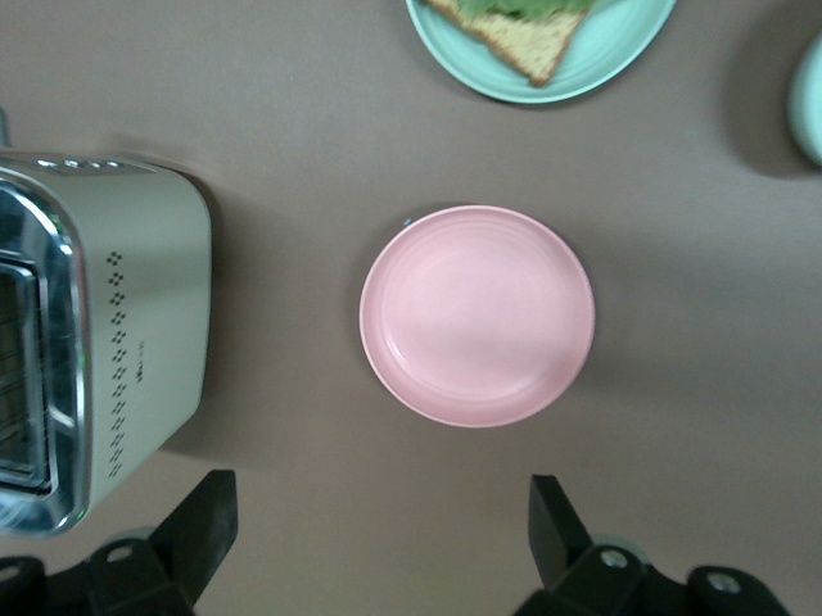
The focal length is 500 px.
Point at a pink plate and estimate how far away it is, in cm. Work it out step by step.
Pixel: (478, 302)
Endpoints: (360, 316), (594, 316)
Span in pixels = 594 - 360 = 234 px
Physical span ~ 20.2 cm
Distance from the camera = focal length * physical span / span in pixels = 500 * 20.2 / 234 = 43.2 cm
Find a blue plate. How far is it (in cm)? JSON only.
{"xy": [618, 28], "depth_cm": 36.7}
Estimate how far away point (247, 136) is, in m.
0.417
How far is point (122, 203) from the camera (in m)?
0.322
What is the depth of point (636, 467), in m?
0.475
